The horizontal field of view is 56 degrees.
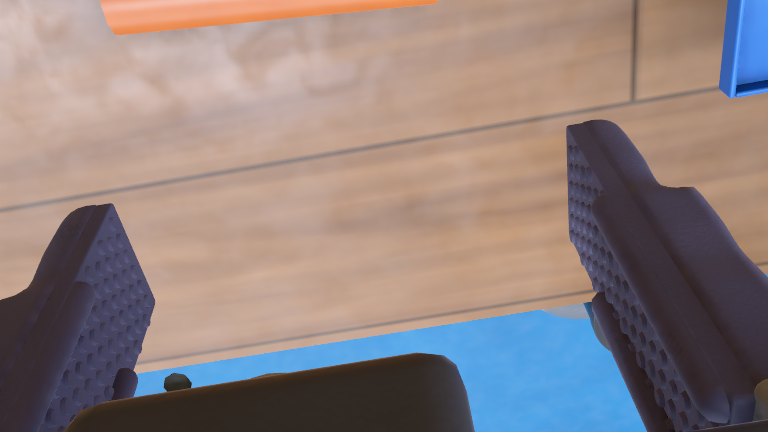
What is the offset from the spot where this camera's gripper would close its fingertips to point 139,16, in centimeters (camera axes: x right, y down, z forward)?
(-11.0, -9.6, 19.1)

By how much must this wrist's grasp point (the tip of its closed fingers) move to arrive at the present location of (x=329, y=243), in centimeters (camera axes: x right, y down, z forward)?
(-2.8, 1.7, 31.2)

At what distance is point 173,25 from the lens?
0.357 meters

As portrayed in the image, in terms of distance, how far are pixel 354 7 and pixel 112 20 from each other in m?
0.117

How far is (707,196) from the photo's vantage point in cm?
46.6

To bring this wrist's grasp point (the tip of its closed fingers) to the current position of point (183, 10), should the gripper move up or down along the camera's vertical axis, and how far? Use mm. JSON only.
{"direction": "up", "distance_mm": 99}

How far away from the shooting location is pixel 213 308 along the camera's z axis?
19.49 inches

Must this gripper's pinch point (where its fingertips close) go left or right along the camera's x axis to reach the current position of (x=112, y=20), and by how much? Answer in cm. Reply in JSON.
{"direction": "left", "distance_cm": 12.3}

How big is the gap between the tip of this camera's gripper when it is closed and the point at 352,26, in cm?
25.6

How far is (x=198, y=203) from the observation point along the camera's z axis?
449mm

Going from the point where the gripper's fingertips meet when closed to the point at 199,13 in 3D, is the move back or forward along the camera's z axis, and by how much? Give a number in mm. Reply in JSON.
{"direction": "forward", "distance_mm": 192}

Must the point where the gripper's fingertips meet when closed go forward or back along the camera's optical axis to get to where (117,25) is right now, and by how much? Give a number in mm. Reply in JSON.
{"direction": "forward", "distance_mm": 194}

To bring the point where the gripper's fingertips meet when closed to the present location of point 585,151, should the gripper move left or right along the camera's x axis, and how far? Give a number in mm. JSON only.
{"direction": "right", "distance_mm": 46}

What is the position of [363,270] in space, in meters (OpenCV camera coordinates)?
(-0.014, 0.036, 0.484)

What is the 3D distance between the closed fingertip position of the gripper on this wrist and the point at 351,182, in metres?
0.289

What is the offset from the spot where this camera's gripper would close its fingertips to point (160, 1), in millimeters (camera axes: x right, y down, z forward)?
(-98, -102, 186)

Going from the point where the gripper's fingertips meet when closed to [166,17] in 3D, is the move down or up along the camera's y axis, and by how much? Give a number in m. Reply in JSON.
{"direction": "up", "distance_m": 0.096}

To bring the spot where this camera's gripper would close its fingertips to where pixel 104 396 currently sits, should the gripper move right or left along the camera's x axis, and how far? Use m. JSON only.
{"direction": "left", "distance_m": 0.044}
